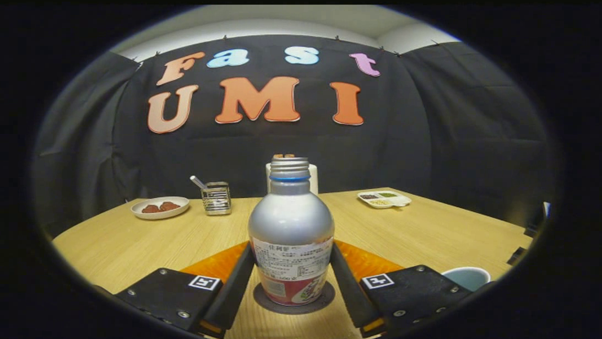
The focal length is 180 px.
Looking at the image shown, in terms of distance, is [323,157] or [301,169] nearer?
[301,169]

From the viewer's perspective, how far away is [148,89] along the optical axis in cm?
58.0

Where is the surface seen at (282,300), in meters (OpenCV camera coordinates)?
(-0.012, 0.127, 0.113)

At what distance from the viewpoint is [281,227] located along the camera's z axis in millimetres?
101

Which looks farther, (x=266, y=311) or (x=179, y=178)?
(x=179, y=178)

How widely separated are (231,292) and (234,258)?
0.039 m

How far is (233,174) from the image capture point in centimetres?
72.0

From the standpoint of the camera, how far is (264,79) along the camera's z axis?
2.218ft

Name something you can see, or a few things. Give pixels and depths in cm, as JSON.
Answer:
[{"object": "coaster", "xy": [293, 305], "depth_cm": 11.5}, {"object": "bottle", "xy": [291, 235], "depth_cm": 9.9}]

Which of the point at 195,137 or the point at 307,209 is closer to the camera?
the point at 307,209

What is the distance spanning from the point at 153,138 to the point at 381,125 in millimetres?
1088

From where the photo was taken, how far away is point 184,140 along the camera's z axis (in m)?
0.662

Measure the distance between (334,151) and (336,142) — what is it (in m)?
0.044

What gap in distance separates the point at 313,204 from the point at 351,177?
72.0 centimetres

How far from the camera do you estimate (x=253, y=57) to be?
0.648 metres

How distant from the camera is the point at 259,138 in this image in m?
0.709

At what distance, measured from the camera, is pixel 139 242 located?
23.5cm

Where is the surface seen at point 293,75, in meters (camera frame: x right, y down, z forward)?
(-0.024, -0.473, 0.689)
